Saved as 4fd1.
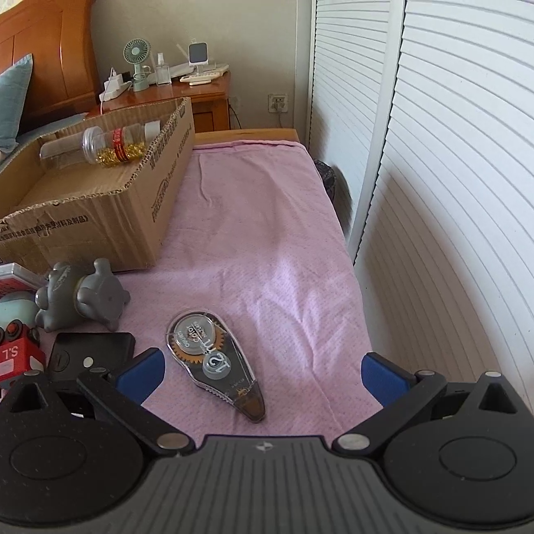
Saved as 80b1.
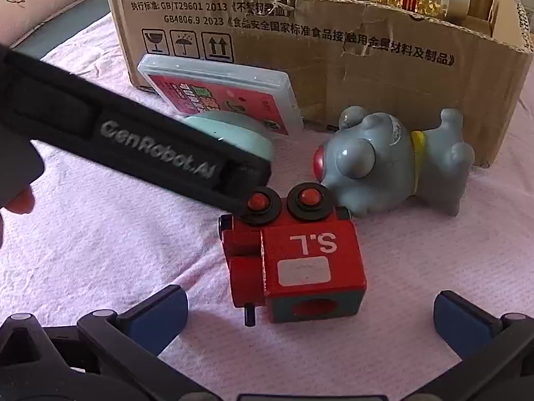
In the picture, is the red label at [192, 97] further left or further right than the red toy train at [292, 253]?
left

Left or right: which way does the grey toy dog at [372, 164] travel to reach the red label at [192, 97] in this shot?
left

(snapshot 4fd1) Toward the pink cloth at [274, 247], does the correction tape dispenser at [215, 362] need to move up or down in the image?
up

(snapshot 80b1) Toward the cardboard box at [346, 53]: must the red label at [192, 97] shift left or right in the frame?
right

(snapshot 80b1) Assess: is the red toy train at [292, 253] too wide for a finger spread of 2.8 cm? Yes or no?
yes

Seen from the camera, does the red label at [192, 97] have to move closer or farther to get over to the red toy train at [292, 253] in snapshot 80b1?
closer

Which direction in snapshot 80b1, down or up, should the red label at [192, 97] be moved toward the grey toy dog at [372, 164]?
down

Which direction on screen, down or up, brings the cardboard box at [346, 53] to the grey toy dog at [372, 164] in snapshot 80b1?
down

